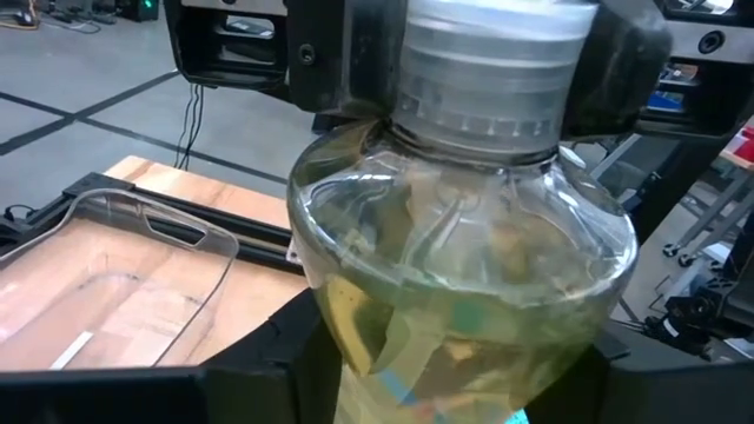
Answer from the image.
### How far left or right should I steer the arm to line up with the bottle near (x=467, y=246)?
0.4 centimetres right

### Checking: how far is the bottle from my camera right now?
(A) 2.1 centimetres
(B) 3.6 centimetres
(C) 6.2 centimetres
(C)

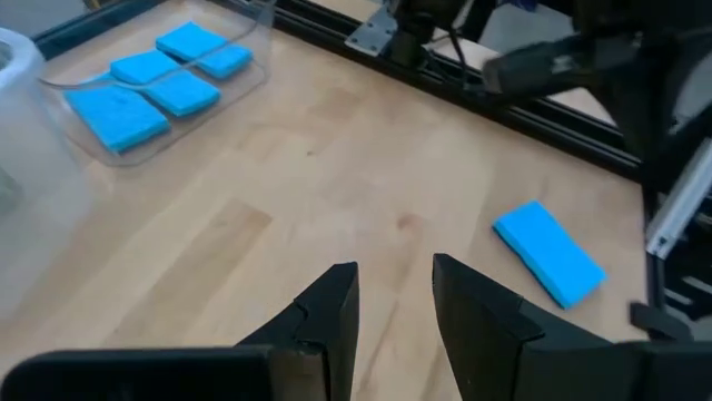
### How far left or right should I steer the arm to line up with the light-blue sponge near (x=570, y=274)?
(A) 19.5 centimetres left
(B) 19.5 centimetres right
(B)

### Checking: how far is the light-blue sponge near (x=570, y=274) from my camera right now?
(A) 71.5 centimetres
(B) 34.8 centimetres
(B)

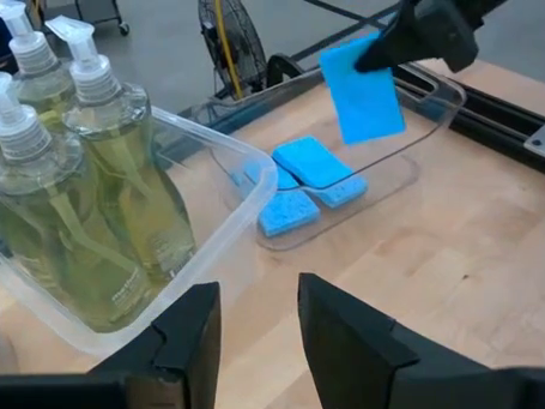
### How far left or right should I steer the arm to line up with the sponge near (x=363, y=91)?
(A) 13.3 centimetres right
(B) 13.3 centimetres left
(A)

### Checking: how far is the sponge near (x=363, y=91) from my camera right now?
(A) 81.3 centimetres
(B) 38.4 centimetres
(B)

